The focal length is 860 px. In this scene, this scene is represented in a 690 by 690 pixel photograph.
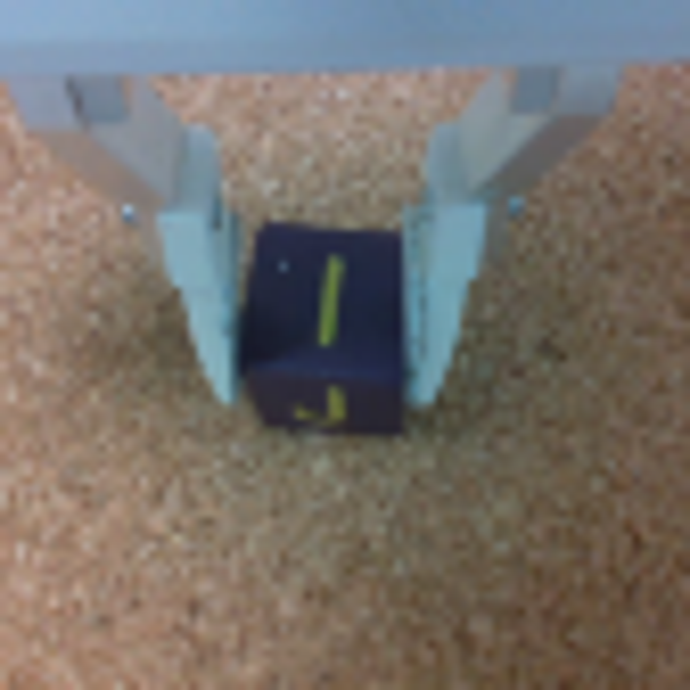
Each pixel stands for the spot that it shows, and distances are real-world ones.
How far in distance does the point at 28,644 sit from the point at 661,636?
0.13m

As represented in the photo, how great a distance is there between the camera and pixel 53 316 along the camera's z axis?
219mm

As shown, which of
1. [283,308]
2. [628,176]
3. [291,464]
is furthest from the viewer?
[628,176]

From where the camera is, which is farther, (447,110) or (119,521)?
(447,110)

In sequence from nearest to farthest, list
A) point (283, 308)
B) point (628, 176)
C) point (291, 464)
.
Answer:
point (283, 308), point (291, 464), point (628, 176)

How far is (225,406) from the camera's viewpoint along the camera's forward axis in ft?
0.68

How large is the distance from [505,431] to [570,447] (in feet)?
0.05

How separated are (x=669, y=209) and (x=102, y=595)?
166 millimetres

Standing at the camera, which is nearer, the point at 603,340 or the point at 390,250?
the point at 390,250

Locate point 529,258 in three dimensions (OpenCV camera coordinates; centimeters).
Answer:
(4.5, -2.2, 21.9)

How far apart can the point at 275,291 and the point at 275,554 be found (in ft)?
0.19

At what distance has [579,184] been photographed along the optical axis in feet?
0.74

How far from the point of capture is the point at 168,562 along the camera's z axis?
0.633 ft

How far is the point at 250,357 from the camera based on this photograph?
0.18 meters

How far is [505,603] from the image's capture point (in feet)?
0.61

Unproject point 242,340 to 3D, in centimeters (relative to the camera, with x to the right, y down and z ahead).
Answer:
(-2.3, -0.1, 17.8)

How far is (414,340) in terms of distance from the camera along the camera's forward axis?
179 mm

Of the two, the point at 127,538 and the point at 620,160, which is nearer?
the point at 127,538

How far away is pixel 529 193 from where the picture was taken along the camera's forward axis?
227mm

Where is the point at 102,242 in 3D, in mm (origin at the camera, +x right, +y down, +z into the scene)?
(-66, -27, 227)

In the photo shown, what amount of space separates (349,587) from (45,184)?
135 millimetres

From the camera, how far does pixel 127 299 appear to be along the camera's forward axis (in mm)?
220
